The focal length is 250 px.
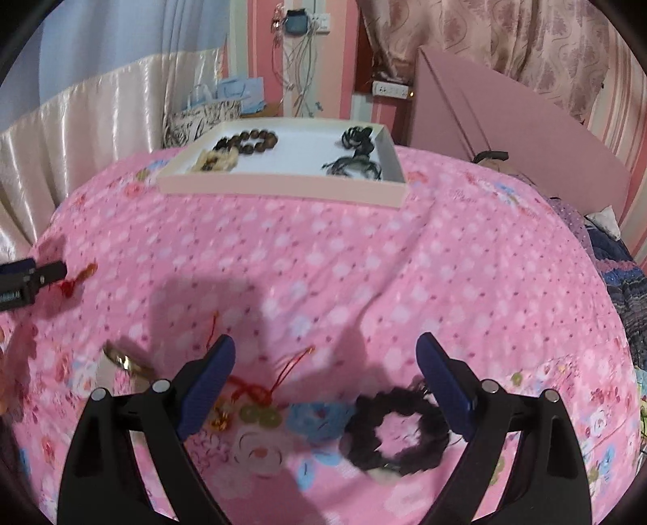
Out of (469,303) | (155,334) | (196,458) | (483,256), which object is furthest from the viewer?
(483,256)

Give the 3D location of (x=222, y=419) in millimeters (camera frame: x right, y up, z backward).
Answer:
(-64, -98, -126)

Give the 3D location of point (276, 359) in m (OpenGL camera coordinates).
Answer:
(-0.032, -0.065, -0.159)

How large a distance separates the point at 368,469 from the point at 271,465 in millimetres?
57

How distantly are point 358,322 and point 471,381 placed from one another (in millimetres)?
115

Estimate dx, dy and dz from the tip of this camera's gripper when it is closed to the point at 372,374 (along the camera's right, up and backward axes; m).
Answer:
(0.031, -0.037, -0.025)

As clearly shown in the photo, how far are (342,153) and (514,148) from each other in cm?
98.9

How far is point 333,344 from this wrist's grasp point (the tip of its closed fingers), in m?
0.045

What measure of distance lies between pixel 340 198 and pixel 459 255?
147 mm

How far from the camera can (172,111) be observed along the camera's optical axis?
1.878ft

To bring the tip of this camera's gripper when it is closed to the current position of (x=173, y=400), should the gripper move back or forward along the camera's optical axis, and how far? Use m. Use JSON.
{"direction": "back", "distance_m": 0.067}

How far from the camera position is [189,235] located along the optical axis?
241 millimetres

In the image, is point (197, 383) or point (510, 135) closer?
point (197, 383)

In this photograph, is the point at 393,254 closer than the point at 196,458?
No

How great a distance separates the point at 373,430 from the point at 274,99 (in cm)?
113.6

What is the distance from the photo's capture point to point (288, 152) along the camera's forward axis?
1.240ft

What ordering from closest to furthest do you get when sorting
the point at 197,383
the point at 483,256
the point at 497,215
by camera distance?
1. the point at 197,383
2. the point at 483,256
3. the point at 497,215

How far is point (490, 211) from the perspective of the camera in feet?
0.936

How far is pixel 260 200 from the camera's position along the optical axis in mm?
285

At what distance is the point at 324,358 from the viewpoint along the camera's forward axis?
161 mm

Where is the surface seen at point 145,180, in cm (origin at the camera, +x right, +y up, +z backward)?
(-28.8, 13.6, -31.0)

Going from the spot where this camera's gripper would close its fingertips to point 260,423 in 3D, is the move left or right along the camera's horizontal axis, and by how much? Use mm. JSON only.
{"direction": "left", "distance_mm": 40}

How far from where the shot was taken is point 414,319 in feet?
0.605

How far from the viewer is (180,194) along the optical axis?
29.1cm

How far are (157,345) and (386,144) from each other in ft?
1.345

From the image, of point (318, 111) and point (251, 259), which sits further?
point (318, 111)

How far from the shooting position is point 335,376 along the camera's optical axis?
6.01 inches
